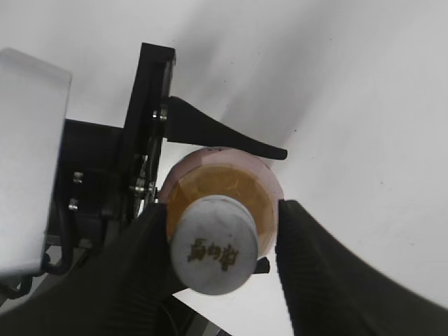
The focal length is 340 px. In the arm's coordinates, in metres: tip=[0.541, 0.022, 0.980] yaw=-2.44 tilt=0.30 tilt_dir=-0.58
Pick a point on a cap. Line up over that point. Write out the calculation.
Cap: at (212, 254)
Going straight down, the gripper lands at: (222, 227)
Gap right in the image ≈ -0.003 m
Gap up in the image ≈ -0.007 m
Image right, in the arm's axes = (cos(yaw), sin(yaw)) = (cos(-2.44), sin(-2.44)) = (-0.764, -0.645)
Image up, in the arm's axes = (-sin(yaw), cos(yaw)) = (0.645, -0.764)
Move = gap right · image right + gap up · image up = -0.003 · (-0.764, -0.645) + (-0.007) · (0.645, -0.764) = (-0.002, 0.007) m
Goal = tip + move = (0.541, 0.022) + (-0.002, 0.007) = (0.539, 0.029) m
Length of the move = √((-0.002)² + 0.007²) = 0.007 m
Lined up already (within 0.02 m)? 0.007 < 0.02, so yes
